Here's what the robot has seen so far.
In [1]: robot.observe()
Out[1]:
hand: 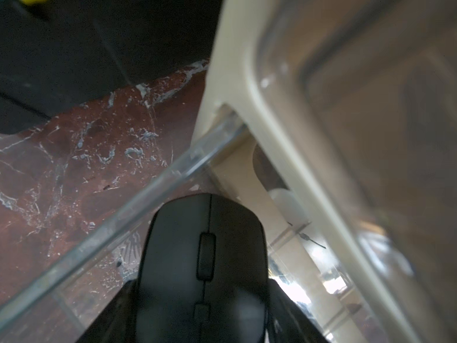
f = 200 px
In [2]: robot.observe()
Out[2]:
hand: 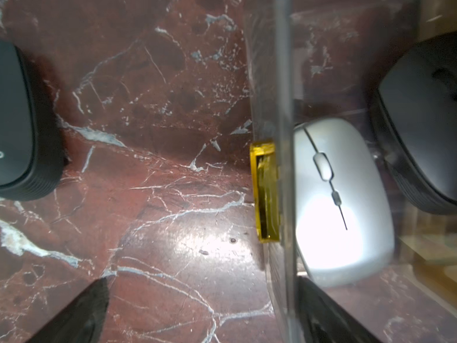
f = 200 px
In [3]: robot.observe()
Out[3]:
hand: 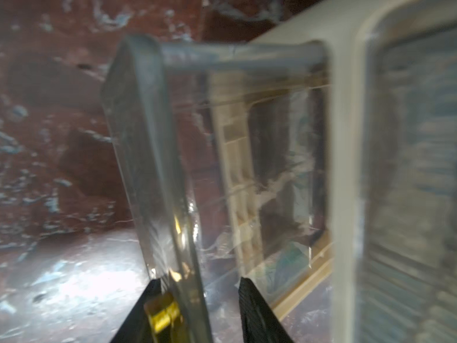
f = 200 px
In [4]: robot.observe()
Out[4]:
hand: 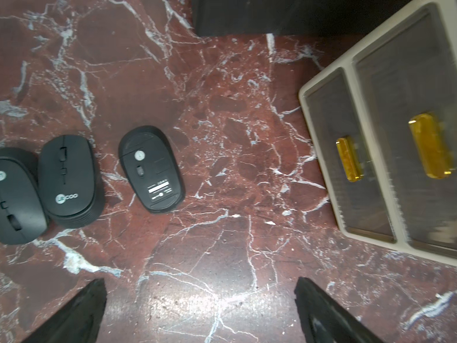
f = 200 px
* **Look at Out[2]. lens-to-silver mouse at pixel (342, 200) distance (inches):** 4.3
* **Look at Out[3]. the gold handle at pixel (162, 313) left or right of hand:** left
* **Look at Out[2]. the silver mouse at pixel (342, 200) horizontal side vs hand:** right
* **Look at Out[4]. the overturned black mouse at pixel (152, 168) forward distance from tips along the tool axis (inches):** 5.5
